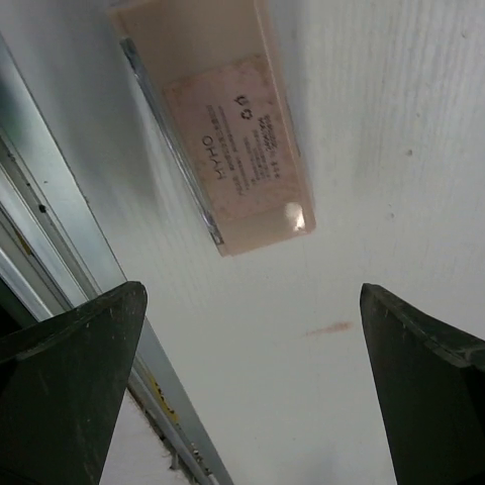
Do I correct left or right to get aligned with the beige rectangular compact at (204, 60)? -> left
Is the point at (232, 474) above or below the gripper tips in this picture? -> below
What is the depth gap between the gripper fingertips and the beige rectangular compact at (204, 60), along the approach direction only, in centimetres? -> 4.4
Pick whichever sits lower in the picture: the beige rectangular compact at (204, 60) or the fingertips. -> the fingertips
